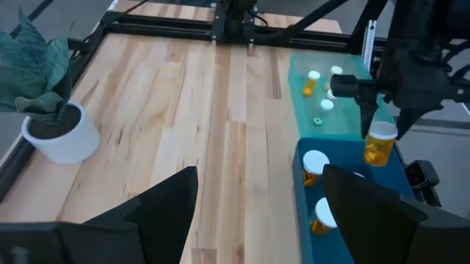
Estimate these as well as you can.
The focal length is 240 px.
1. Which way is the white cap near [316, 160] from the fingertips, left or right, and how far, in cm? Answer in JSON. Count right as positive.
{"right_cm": 12.6}
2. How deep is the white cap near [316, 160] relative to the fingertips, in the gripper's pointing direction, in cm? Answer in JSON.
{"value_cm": 27.7}
